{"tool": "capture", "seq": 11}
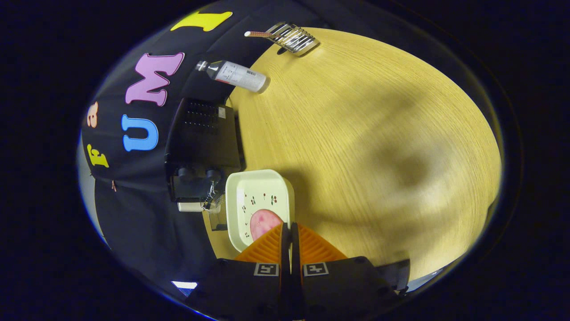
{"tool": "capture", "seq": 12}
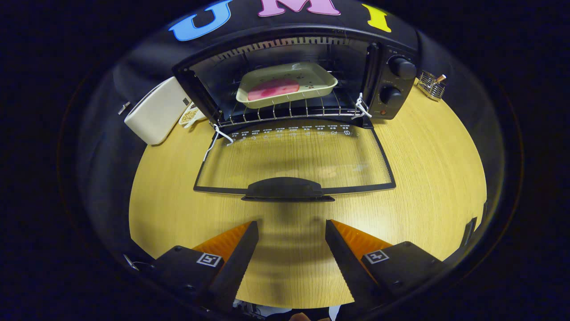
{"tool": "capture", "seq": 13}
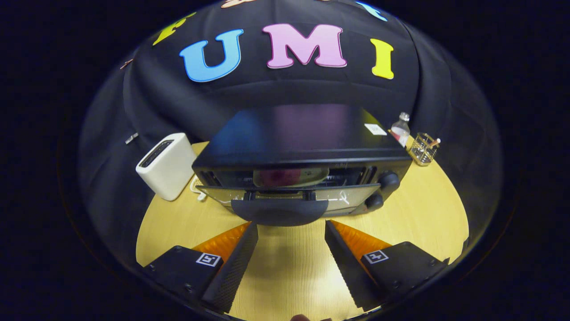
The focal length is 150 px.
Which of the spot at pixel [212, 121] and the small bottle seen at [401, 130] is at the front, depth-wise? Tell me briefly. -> The small bottle seen at [401, 130].
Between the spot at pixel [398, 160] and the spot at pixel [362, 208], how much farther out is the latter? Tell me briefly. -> About 3.4in further away.
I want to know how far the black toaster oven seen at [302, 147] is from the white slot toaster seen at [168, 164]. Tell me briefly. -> About 15.7in.
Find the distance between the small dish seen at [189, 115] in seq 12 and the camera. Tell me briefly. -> Somewhere near 12.8in.
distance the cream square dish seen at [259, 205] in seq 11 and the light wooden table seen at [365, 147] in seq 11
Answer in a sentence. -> I get 6.3in.
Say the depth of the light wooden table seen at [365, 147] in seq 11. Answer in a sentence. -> It's about 5.8in away.
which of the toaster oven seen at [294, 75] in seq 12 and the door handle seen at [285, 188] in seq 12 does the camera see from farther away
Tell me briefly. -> The toaster oven, by depth.
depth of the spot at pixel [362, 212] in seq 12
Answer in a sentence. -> The camera is 6.8in from the spot at pixel [362, 212] in seq 12.
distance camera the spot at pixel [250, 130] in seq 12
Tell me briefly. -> Approximately 10.3in.
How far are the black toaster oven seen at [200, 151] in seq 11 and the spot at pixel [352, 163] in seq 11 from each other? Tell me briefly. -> About 11.3in apart.
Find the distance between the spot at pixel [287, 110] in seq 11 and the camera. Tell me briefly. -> Depth: 9.9in.
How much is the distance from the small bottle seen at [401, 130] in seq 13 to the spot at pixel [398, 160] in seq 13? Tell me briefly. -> About 11.3in.
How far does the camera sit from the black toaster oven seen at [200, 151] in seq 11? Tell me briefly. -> 10.6in from the camera.
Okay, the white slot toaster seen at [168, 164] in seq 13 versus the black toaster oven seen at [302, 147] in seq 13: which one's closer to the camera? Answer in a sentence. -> The black toaster oven is in front.
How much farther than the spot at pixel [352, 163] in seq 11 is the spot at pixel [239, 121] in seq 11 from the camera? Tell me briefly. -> Looks like 10.3in.
